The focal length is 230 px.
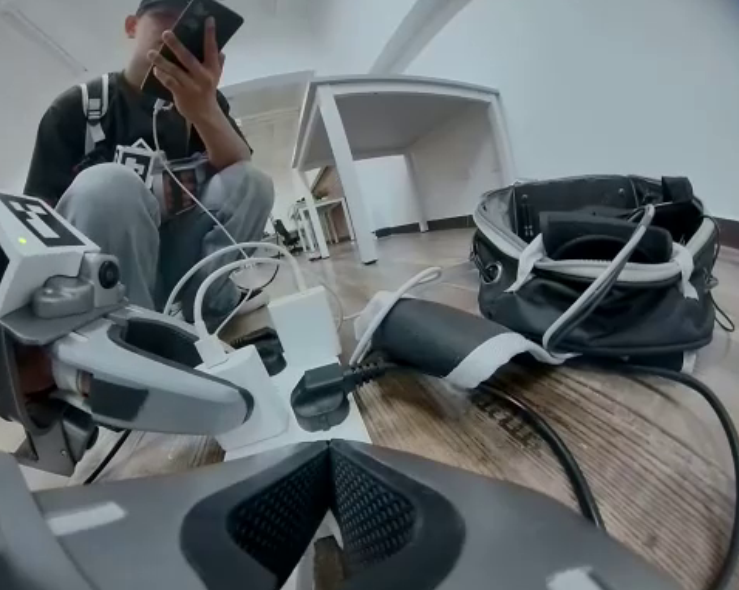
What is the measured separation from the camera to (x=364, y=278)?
70.1cm

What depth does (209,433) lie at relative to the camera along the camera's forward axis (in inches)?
3.33

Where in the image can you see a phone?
[200,27]

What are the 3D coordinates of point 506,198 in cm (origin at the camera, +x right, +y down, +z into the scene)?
(29.3, -20.9, 46.3)

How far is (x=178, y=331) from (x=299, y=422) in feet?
0.341

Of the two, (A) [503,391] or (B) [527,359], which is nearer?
(A) [503,391]

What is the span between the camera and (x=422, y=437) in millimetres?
137

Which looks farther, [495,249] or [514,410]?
[495,249]

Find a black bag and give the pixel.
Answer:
(599,269)

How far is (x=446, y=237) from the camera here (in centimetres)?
129.5

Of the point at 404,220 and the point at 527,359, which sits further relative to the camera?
the point at 404,220

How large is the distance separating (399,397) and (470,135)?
173.0 centimetres

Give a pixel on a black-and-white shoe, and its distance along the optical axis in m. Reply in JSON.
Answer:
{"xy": [444, 343], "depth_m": 0.108}

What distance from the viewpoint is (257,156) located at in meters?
4.405

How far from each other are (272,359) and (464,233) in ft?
4.247

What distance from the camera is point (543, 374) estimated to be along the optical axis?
0.164 m

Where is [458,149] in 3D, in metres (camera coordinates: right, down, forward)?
(0.625, -1.008, 1.482)

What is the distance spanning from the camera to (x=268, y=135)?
4.346 m

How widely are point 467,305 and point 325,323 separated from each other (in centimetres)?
23.1

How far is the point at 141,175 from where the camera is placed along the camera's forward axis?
0.889 feet
